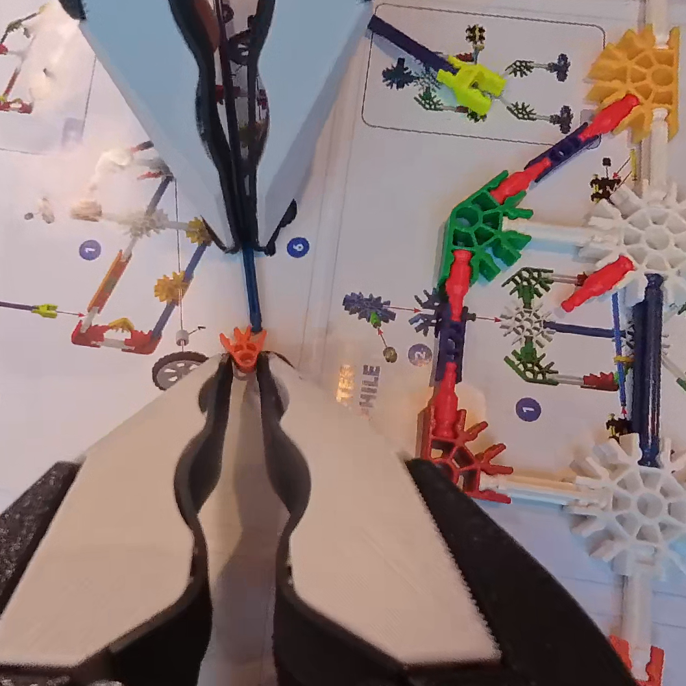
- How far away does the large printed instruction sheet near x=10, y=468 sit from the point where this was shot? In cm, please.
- The large printed instruction sheet near x=10, y=468 sits about 13.3 cm away.
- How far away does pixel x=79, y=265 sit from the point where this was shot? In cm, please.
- Pixel x=79, y=265 sits about 15.5 cm away.
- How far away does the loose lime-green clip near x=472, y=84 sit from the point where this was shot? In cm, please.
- The loose lime-green clip near x=472, y=84 sits about 18.8 cm away.
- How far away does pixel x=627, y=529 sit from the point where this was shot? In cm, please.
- Pixel x=627, y=529 sits about 14.8 cm away.
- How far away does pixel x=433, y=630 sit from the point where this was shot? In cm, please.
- Pixel x=433, y=630 sits about 6.6 cm away.
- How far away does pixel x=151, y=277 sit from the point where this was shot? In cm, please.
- Pixel x=151, y=277 sits about 15.7 cm away.
